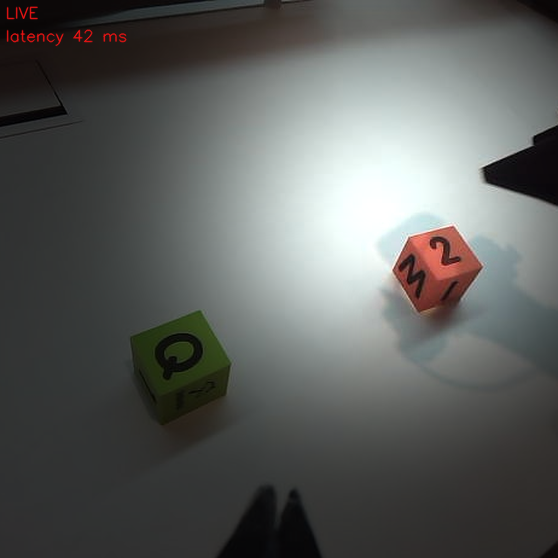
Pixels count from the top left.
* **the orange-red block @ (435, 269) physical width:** 72 millimetres
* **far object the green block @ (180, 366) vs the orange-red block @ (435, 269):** the orange-red block
